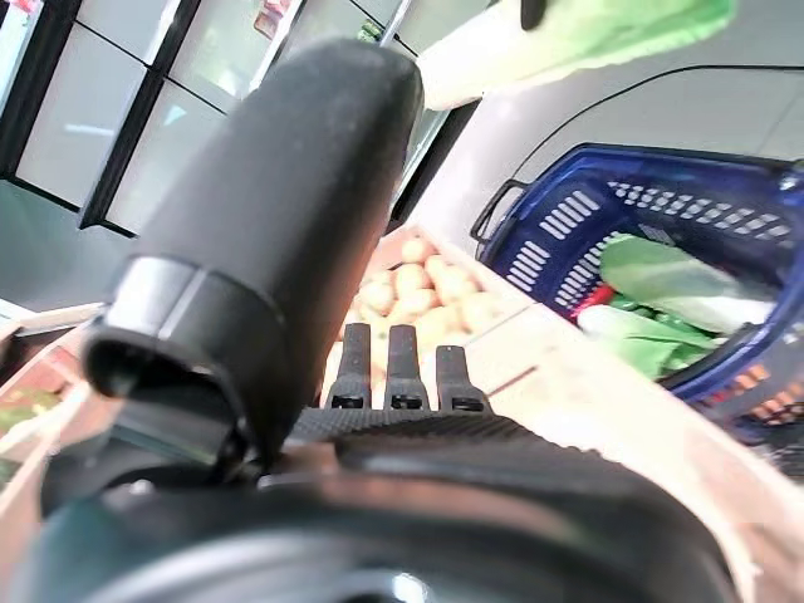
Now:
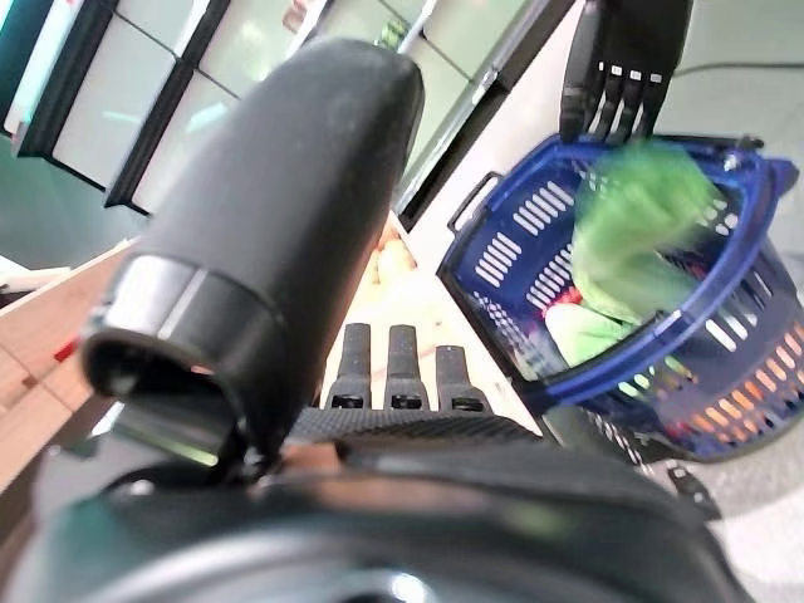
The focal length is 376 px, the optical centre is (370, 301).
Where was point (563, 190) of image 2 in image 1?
[589, 198]
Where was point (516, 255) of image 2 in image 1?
[545, 260]
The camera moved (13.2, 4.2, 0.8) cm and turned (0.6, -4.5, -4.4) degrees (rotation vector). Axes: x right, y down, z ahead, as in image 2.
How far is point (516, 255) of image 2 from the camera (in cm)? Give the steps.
In image 1: (545, 260)
Lens distortion: small
Without the rotation = (545, 260) rotated by (-0.6, 4.5, 4.4) degrees = (585, 278)
Disparity in x = 585 − 516 = 69 px
Pixels from centre = 585 − 370 = 215 px
Depth = (focal length × move right − pixels from centre × move ahead) ÷ disparity = (376 × 13.2 − 215 × 0.8) ÷ 69 = (4963.2 − 172) ÷ 69 = 4791.2 ÷ 69 = 69.4 cm
